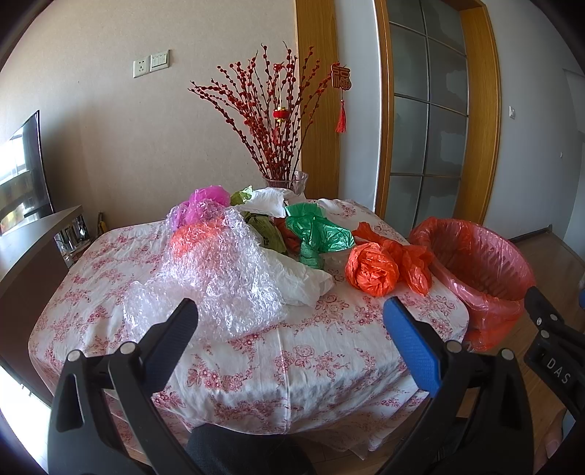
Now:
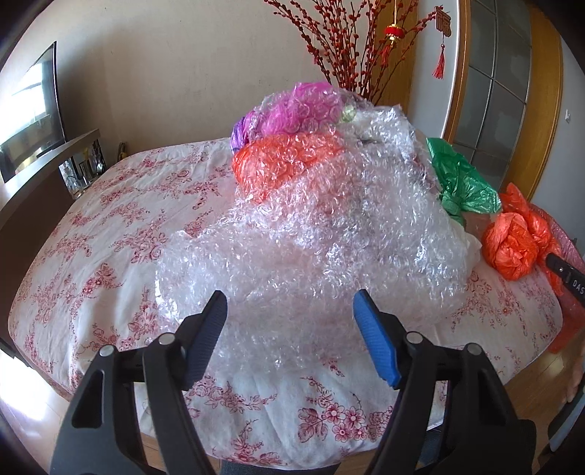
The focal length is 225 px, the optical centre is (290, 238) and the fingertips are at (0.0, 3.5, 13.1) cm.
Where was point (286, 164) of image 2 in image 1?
[184, 244]
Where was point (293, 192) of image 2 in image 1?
[187, 259]
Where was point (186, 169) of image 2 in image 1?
[147, 245]
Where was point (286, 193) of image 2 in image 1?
[184, 259]
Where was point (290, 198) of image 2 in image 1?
[186, 262]
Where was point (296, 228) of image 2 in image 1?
[190, 277]
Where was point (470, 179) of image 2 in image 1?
[327, 227]
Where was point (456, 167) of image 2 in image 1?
[311, 221]
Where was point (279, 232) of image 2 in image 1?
[183, 280]
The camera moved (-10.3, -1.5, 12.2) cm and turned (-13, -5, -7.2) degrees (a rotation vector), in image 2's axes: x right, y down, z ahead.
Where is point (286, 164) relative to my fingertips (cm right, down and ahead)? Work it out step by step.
Match in image 1: (184, 244)
Lens distortion: too large to triangulate
Depth by eye ≈ 16.5 cm
Right of the camera ≈ -0.3 cm
Down from the camera ≈ -5.7 cm
Offset = (right, down, depth) - fingertips = (-0.3, -5.7, 16.5) - (0.0, 3.5, 13.1) = (-0.3, -9.2, 3.4) cm
Is that point where the fingertips would close? no
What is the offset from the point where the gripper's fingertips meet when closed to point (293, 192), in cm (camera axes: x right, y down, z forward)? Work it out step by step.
Match in image 1: (187, 259)
Lens distortion: too large to triangulate
Depth by eye ≈ 13.8 cm
Right of the camera = (x - centre x) * depth / focal length = (293 - 290) * 13.8 / 225 = 0.2 cm
Down from the camera = (y - centre y) * depth / focal length = (192 - 238) * 13.8 / 225 = -2.8 cm
Offset = (right, down, depth) - fingertips = (0.2, -2.8, 13.8) - (0.0, 3.5, 13.1) = (0.2, -6.3, 0.7) cm
Is that point where the fingertips would close? no
